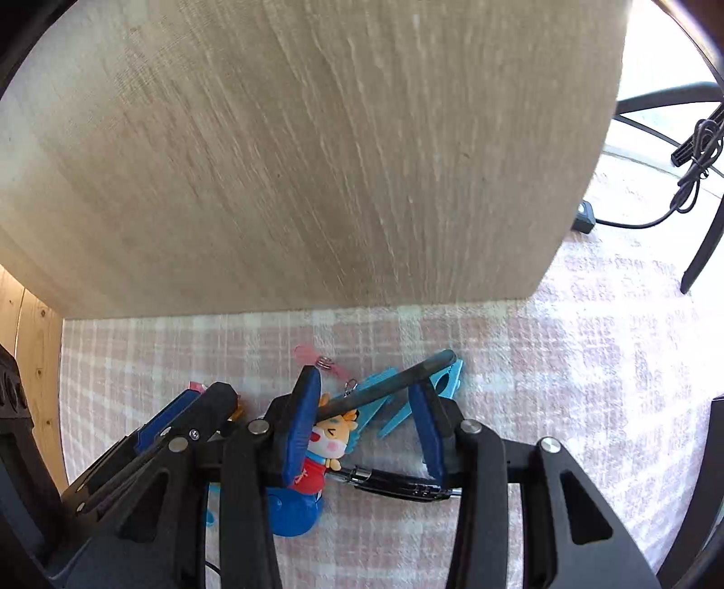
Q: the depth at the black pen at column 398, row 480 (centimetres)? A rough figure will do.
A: About 12 centimetres
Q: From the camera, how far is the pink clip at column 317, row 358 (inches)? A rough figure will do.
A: About 6 inches
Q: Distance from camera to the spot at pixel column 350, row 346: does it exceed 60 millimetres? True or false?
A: True
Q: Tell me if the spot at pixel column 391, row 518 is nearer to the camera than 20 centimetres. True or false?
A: True
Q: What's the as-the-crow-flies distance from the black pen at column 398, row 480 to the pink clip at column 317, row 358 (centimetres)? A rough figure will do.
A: About 8 centimetres
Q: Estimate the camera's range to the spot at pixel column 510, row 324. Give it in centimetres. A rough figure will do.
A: About 14 centimetres
